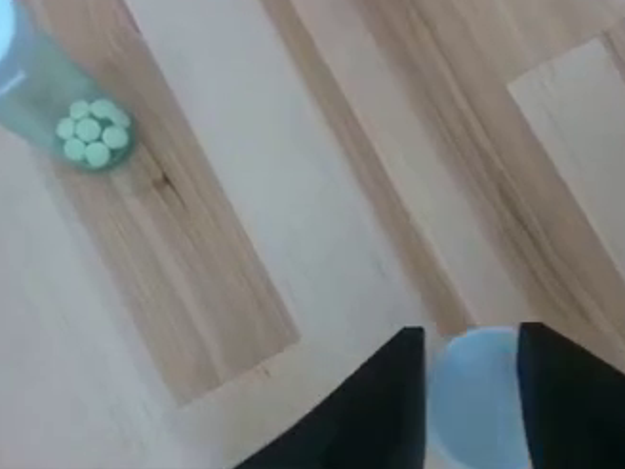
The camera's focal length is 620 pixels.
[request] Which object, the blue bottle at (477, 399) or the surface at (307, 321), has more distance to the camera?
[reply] the surface at (307, 321)
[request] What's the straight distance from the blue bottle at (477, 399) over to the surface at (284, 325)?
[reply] about 80 millimetres
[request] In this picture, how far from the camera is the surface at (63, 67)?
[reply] about 157 millimetres
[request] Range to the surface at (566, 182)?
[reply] about 172 millimetres
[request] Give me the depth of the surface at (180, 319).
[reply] about 179 millimetres
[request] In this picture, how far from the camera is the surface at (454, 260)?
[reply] about 172 millimetres
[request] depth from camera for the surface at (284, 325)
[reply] about 175 millimetres
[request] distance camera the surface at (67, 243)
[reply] about 187 millimetres
